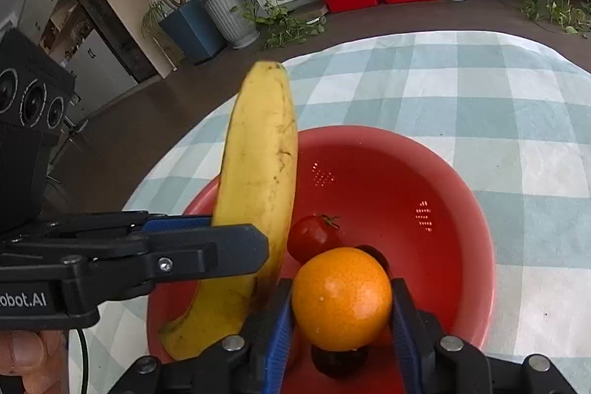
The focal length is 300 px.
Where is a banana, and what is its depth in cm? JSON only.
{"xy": [261, 145], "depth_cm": 11.5}
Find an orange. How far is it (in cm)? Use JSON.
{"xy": [340, 289], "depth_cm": 9.8}
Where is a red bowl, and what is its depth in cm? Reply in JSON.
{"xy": [398, 198], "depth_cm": 17.8}
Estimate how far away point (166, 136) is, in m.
1.60
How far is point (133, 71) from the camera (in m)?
2.43
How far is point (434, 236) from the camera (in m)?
0.15
